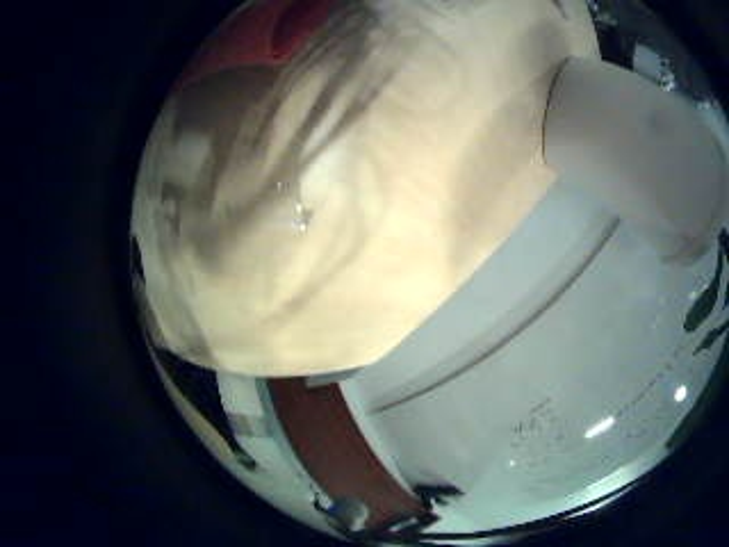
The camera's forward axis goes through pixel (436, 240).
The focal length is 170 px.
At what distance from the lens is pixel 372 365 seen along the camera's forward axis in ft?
3.23

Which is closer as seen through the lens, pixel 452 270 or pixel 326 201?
pixel 326 201

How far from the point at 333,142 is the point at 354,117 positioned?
0.055 feet

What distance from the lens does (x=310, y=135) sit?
0.207ft

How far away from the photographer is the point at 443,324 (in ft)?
2.54

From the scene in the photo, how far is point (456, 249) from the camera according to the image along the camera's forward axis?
0.21m

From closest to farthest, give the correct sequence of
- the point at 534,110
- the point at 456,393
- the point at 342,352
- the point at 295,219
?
the point at 295,219, the point at 534,110, the point at 342,352, the point at 456,393

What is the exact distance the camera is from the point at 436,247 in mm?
182

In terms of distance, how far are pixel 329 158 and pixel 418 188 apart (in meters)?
0.06

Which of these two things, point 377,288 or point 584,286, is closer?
point 377,288

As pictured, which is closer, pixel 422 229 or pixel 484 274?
pixel 422 229

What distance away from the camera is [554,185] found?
0.61 metres

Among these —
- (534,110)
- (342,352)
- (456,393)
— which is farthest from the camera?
(456,393)

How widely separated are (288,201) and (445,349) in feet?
2.86

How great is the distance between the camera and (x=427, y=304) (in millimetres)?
277

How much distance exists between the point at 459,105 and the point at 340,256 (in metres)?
0.14

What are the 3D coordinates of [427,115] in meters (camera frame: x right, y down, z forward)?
(-0.006, -0.075, 0.088)

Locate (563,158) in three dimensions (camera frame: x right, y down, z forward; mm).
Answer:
(138, -90, 147)

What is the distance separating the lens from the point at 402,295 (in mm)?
211

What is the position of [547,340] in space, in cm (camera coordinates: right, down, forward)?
(42.2, 38.1, 52.0)

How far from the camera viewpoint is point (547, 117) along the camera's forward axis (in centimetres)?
13.0

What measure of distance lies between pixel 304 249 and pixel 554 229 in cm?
74.3

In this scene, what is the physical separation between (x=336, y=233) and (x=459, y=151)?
4.20 inches
